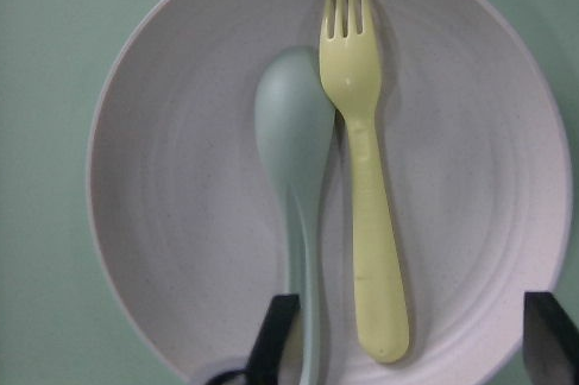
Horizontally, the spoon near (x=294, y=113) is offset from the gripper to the left.
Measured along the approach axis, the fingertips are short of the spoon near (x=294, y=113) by 7.1 centimeters.
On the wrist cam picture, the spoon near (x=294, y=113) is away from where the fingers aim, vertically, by 5.4 centimeters up.
